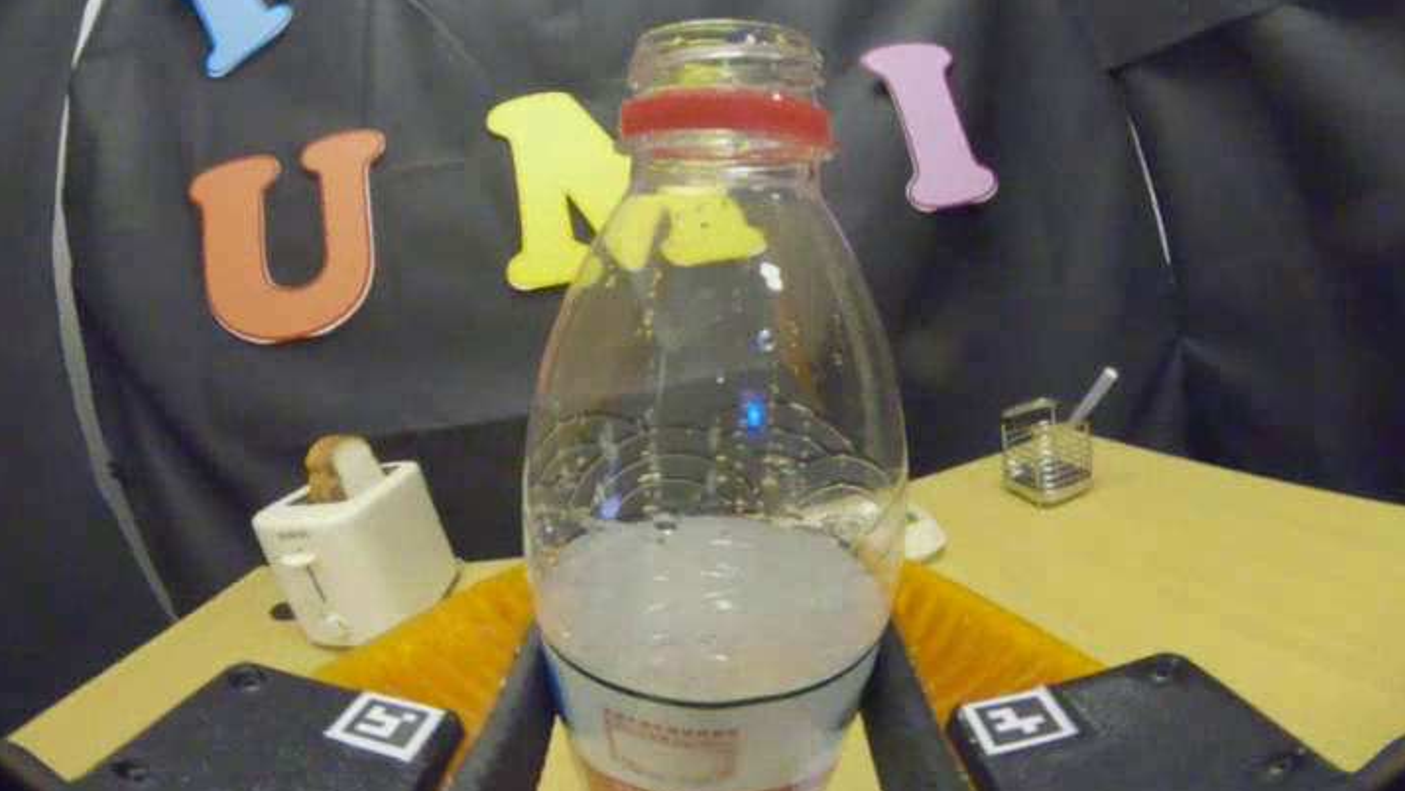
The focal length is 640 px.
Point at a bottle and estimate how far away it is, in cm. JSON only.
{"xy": [715, 424], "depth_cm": 8.2}
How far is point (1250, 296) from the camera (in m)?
0.754
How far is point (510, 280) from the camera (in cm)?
76.5
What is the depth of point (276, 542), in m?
0.427
